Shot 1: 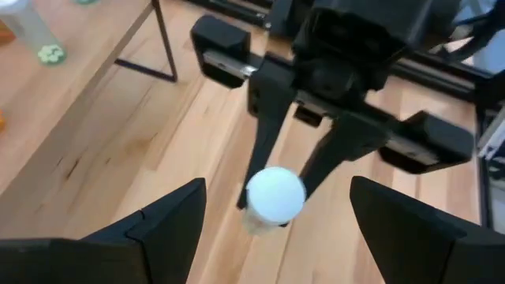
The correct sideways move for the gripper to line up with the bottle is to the left.
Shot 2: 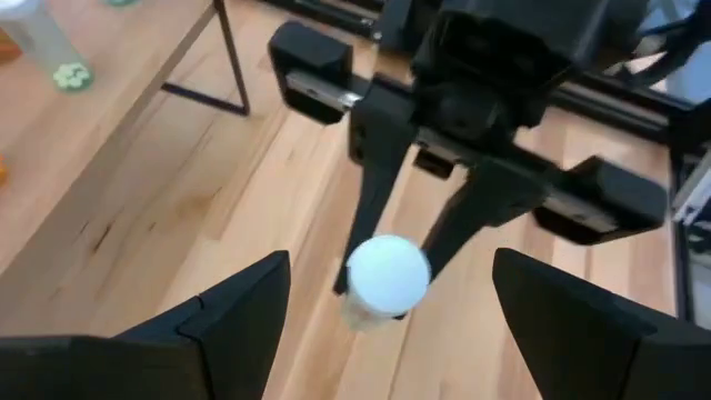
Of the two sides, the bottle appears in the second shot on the left.
